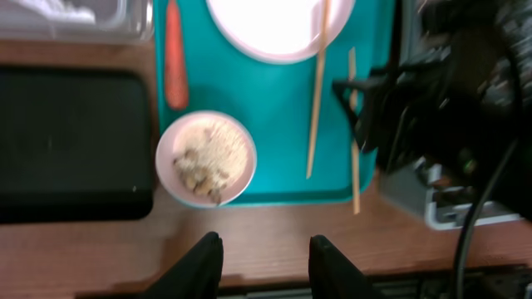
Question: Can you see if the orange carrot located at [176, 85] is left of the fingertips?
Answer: Yep

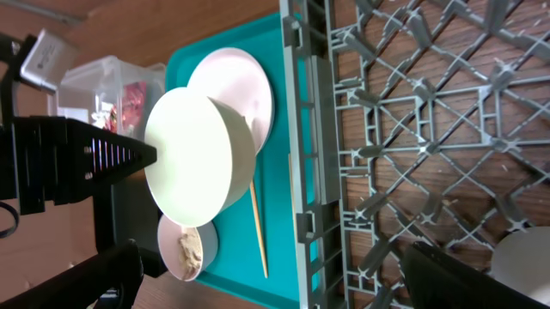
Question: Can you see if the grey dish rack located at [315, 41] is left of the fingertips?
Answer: Nope

